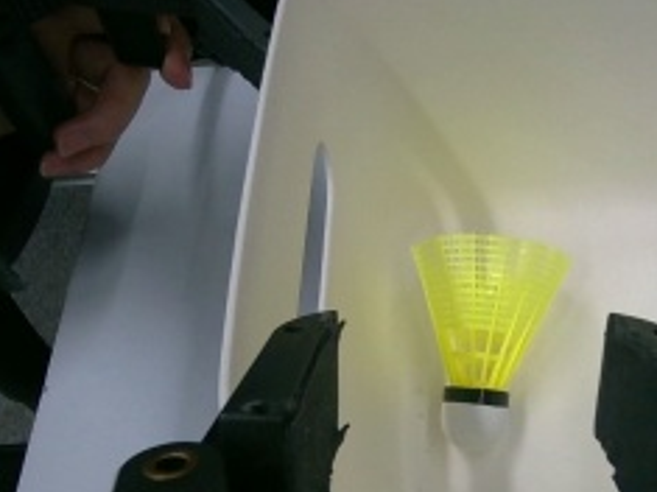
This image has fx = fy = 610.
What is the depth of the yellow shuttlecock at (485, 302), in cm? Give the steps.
Physical span ≈ 5.8 cm
Edges: (475, 387), (493, 237)
Span in the image = √((493 - 475)² + (387 - 237)²) = 151 px
Depth = focal length × physical span / span in the image = 610 × 5.8 / 151 = 23.4 cm
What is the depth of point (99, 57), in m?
0.244
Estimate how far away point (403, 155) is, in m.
0.251
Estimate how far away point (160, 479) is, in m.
0.065
